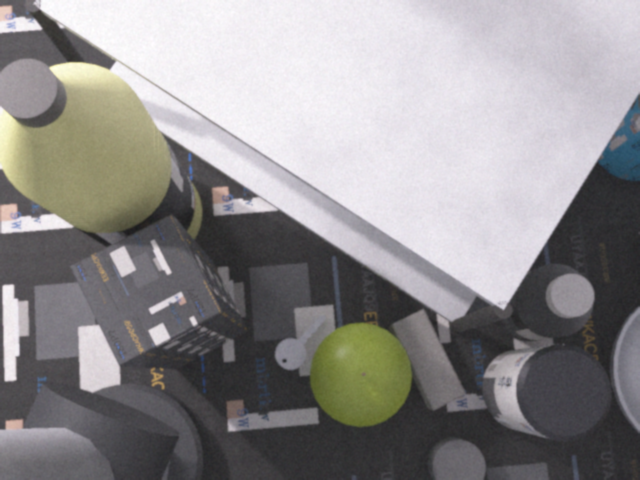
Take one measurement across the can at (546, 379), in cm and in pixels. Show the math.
Actual span ≈ 6.2 cm
Endpoints: (546, 346), (546, 437)
Apparent span = 437 - 346 = 91 px
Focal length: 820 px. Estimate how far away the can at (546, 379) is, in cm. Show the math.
Distance = focal length · actual span / apparent span = 820 · 6.2 / 91 = 55.9 cm
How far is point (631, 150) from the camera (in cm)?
64.9
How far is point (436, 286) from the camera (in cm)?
68.6
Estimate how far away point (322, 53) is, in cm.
54.6
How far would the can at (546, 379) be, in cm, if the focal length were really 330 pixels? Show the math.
Distance = focal length · actual span / apparent span = 330 · 6.2 / 91 = 22.5 cm
